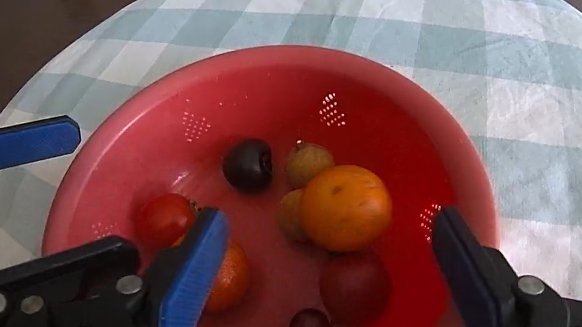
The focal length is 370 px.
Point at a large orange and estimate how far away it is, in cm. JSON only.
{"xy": [345, 206], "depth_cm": 15.2}
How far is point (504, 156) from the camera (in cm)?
19.6
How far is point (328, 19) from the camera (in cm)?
30.0
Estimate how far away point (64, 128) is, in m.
0.14
